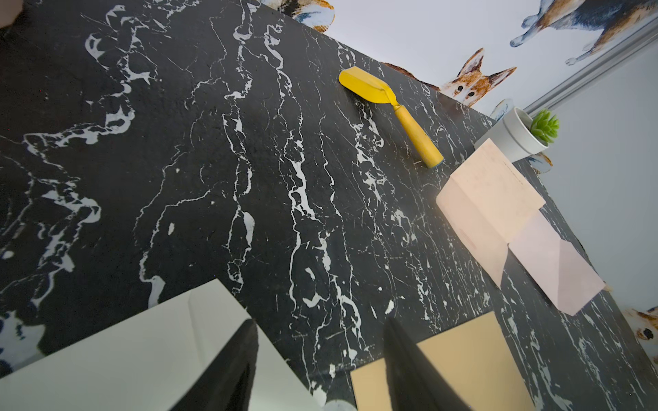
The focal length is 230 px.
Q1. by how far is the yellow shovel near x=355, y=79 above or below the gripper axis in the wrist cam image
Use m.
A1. Up 0.084 m

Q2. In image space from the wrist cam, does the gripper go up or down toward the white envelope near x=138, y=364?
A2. Down

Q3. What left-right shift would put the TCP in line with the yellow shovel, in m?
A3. Right 0.050 m

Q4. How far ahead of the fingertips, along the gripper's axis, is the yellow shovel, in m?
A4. 0.318 m

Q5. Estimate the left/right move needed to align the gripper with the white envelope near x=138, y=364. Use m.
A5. Left 0.096 m

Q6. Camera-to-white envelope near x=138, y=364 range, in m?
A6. 0.120 m

